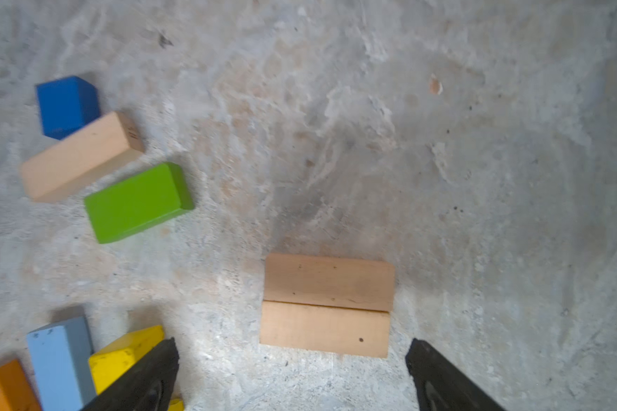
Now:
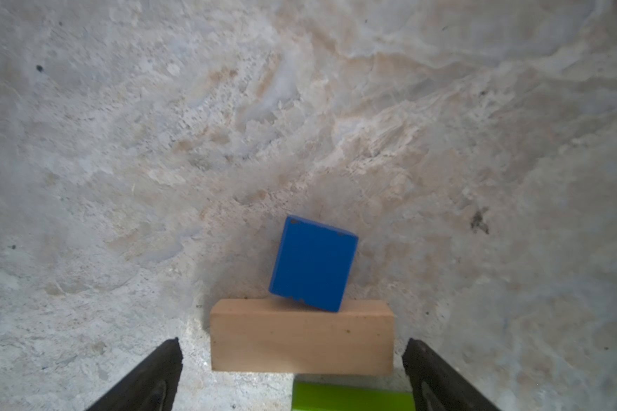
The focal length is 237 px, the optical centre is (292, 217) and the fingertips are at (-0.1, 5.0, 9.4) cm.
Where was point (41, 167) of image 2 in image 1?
out of view
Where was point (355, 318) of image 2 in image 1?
[95, 124]
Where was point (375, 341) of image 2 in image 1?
[111, 131]
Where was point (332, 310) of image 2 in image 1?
[81, 126]
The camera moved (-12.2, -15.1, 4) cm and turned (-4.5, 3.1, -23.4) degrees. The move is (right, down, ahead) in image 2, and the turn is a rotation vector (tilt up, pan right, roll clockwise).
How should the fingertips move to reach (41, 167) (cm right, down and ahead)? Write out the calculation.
Same point in image 1: out of view, so can't triangulate
Estimated depth ≈ 11.2 cm
Right of the camera = (x − centre x) × depth ÷ focal length = (41 − 292) × 11.2 ÷ 237 = -11.9 cm
Down from the camera = (y − centre y) × depth ÷ focal length = (167 − 217) × 11.2 ÷ 237 = -2.4 cm
From the fingertips = (right, down, depth) − fingertips = (-11.9, -2.4, 11.2) − (-0.1, 5.0, 9.4) = (-11.8, -7.4, 1.8) cm
If I closed now, would that point be between the fingertips? no
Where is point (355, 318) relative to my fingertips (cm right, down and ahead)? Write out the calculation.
Same point in image 1: (95, 124)
Lens distortion: small
With the camera's turn undone = (95, 124) rotated by (4.5, -3.1, 23.4) degrees = (125, 16)
Shift in y = 16 − 318 = -302 px
Pixels from centre = 16 − 217 = -201 px
Depth = (focal length × move down − pixels from centre × move ahead) ÷ shift = (237 × (-15.1) − (-201) × 4) ÷ (-302) = (-3578.7 − (-804)) ÷ (-302) = -2774.7 ÷ (-302) = 9.2 cm
Right of the camera ≈ 2.5 cm
Down from the camera ≈ 3.7 cm
From the fingertips = (right, down, depth) − fingertips = (2.5, 3.7, 9.2) − (-0.1, 5.0, 9.4) = (2.6, -1.3, -0.2) cm
If I closed now, would that point be between the fingertips? maybe
